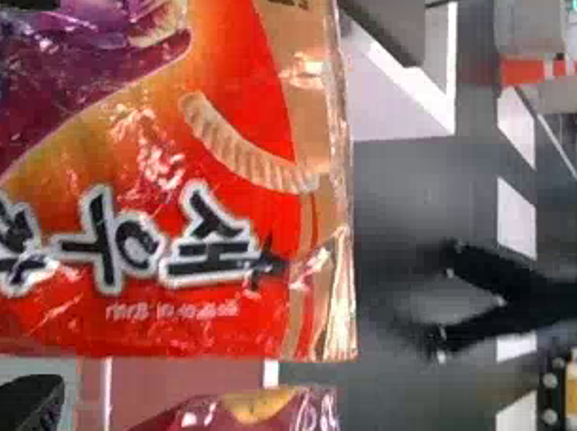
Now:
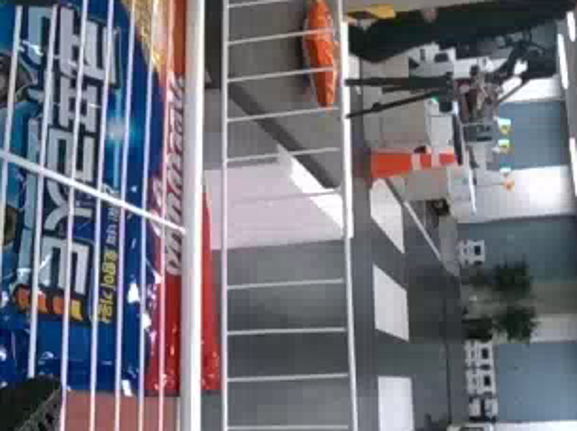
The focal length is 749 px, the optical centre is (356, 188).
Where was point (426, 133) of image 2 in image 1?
[562, 39]
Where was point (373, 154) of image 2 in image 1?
[502, 59]
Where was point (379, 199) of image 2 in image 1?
[509, 110]
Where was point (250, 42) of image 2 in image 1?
out of view
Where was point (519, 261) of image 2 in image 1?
out of view
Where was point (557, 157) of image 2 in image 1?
out of view
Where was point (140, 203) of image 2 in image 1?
out of view
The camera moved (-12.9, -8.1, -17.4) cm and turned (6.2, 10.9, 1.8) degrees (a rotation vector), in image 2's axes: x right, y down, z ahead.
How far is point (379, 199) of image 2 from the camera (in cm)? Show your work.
Match in image 1: (509, 110)
Lens distortion: small
Without the rotation = (509, 110) rotated by (-6.2, -10.9, -1.8) degrees = (363, 190)
Parallax in x = 363 - 379 = -16 px
Pixels from centre = 363 - 356 = 7 px
Depth = (focal length · move right - pixels from centre · move ahead) / parallax = (749 · (-12.9) - 7 · (-17.4)) / (-16) = (-9662.1 - (-121.8)) / (-16) = -9540.3 / (-16) = 596.3 cm
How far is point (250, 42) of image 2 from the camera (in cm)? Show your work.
Match in image 1: out of view, so can't triangulate
Depth ≈ 114.2 cm
